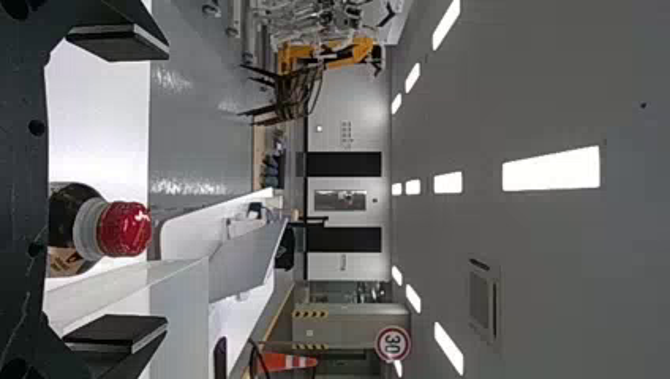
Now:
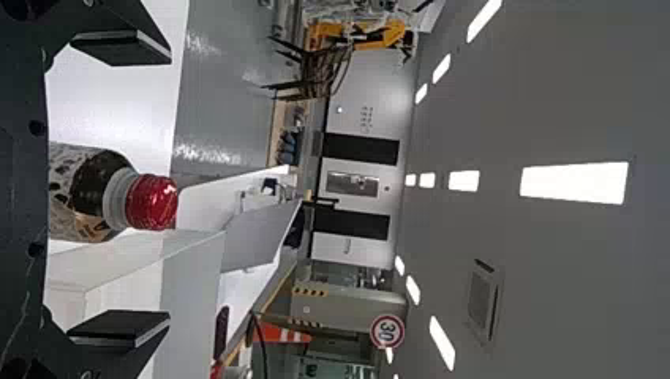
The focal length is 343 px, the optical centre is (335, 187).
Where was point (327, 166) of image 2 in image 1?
[313, 185]
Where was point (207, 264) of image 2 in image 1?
[195, 292]
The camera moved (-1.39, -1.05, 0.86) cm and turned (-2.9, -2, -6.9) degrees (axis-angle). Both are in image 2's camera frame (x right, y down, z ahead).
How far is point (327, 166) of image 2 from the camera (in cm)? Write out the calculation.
In image 1: (313, 185)
Lens distortion: small
Without the rotation = (313, 185) rotated by (2.9, 2, 6.9) degrees = (326, 166)
Shift in x = 326 − 327 = -1 px, too small to triangulate
Depth by eye ≈ 787.4 cm
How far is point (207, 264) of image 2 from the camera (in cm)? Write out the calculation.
In image 1: (195, 292)
Lens distortion: small
Without the rotation = (195, 292) rotated by (2.9, 2, 6.9) degrees = (200, 256)
Shift in y = 256 − 264 = -8 px, too small to triangulate
Depth by eye ≈ 50.3 cm
